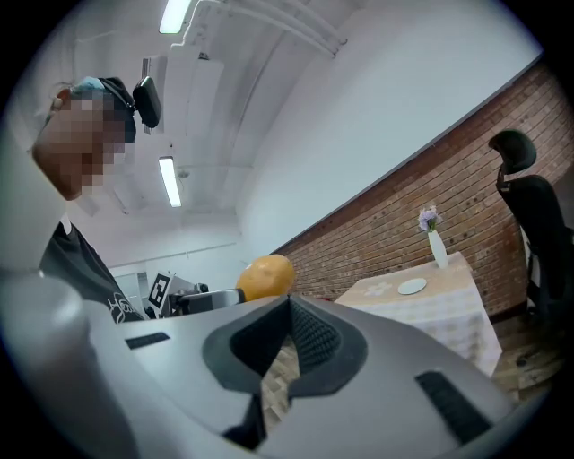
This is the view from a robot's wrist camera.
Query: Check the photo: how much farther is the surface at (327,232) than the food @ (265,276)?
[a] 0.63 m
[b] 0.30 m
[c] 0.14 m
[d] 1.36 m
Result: [d]
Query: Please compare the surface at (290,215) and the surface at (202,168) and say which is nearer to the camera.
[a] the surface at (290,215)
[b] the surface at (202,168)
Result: [a]
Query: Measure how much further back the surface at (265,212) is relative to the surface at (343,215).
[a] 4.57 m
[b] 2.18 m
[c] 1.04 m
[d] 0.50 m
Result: [c]
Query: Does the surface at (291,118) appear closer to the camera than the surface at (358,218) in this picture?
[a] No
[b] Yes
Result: [a]
